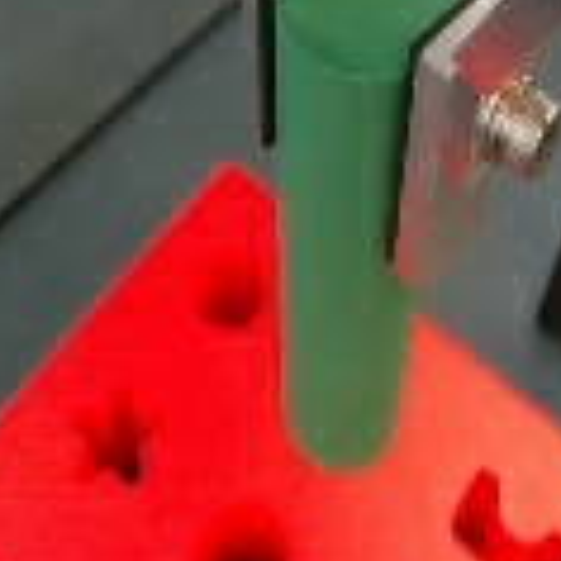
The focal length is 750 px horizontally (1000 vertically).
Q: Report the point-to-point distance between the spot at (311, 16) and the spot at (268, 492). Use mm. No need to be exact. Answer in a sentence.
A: It's about 185 mm.
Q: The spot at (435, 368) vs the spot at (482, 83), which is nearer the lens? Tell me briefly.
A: the spot at (482, 83)
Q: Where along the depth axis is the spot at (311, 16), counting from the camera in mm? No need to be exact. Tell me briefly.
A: 127 mm, roughly.
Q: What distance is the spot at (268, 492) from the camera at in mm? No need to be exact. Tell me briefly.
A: Approximately 285 mm.
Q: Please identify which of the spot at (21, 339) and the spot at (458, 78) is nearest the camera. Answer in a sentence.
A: The spot at (458, 78) is nearer the lens.
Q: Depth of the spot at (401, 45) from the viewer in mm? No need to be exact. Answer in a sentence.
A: It's roughly 123 mm from the lens.
